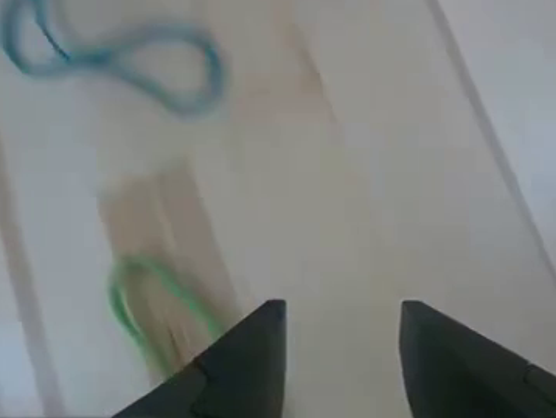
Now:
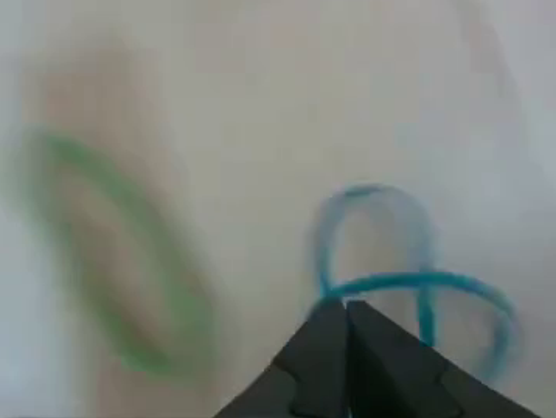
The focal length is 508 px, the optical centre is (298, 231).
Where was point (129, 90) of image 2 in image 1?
[213, 215]
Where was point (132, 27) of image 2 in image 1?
[212, 159]
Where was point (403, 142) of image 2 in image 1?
[453, 257]
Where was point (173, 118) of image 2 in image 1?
[252, 239]
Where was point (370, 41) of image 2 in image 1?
[420, 166]
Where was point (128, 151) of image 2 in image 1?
[215, 268]
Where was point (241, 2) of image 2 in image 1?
[304, 135]
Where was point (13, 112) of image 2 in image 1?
[117, 235]
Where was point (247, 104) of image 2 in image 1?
[315, 226]
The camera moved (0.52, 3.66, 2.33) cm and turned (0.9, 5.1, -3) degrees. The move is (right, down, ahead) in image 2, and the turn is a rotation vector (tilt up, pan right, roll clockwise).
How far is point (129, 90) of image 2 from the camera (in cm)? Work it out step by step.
Same point in image 1: (213, 215)
Lens distortion: small
With the camera's turn undone = (213, 215) rotated by (-0.9, -5.1, 3) degrees = (167, 217)
Disparity in y = 217 − 90 = 127 px
Pixels from centre = 217 − 231 = -14 px
Depth = (focal length × move down − pixels from centre × move ahead) / disparity = (508 × 3.66 − (-14) × 2.33) / 127 = (1859.28 − (-32.62)) / 127 = 1891.9 / 127 = 14.9 cm
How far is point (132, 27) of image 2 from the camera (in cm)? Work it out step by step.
Same point in image 1: (212, 159)
Lens distortion: small
With the camera's turn undone = (212, 159) rotated by (-0.9, -5.1, 3) degrees = (169, 160)
Disparity in y = 160 − 27 = 133 px
Pixels from centre = 160 − 231 = -71 px
Depth = (focal length × move down − pixels from centre × move ahead) / disparity = (508 × 3.66 − (-71) × 2.33) / 133 = (1859.28 − (-165.43)) / 133 = 2024.71 / 133 = 15.2 cm
